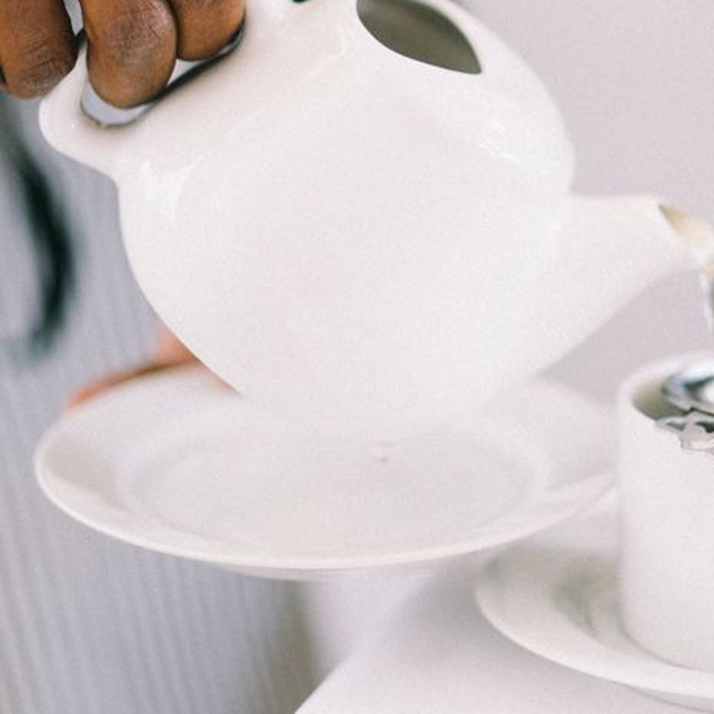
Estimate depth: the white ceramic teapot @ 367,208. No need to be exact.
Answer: Roughly 48 cm.
